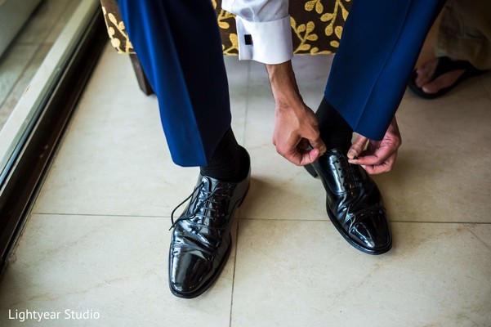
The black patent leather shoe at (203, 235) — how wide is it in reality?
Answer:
4.2 inches.
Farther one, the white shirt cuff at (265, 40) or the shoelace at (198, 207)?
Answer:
The shoelace.
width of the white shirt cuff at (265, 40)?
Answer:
3.2 inches.
